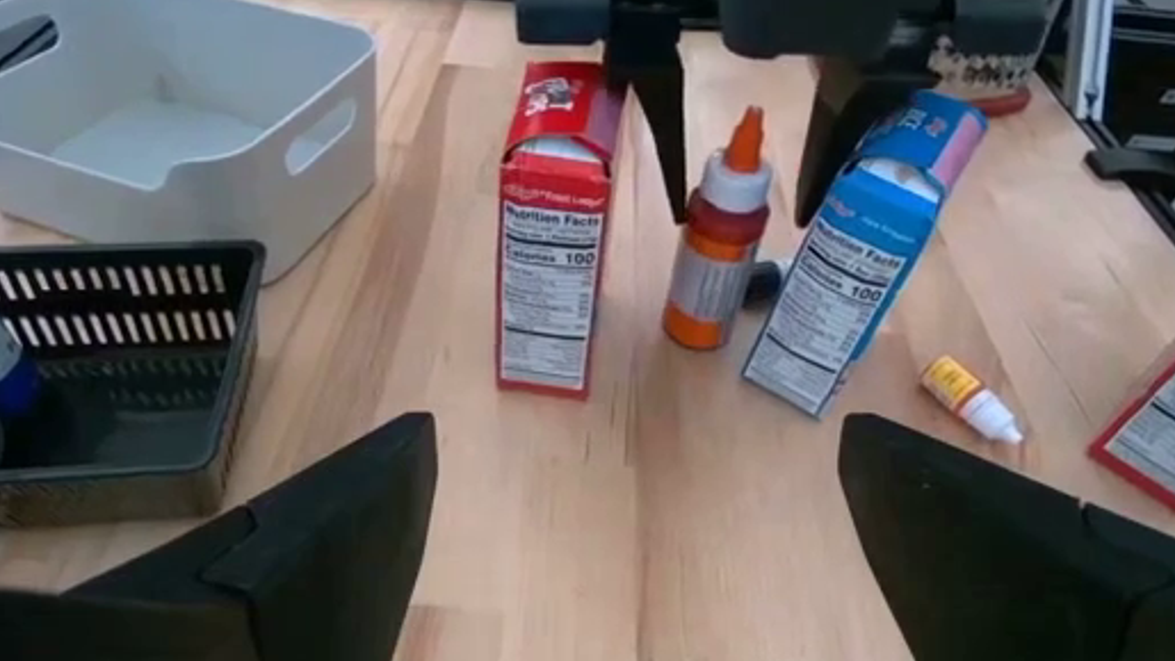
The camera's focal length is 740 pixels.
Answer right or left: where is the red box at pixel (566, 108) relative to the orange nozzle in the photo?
Left
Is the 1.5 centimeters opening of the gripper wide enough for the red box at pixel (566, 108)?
No
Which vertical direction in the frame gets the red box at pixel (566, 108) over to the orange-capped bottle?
Down
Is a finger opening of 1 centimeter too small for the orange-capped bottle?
Yes
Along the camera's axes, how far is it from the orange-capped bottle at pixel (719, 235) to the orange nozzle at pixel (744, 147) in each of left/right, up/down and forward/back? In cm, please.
1 centimeter right, 3 centimeters up and 2 centimeters back
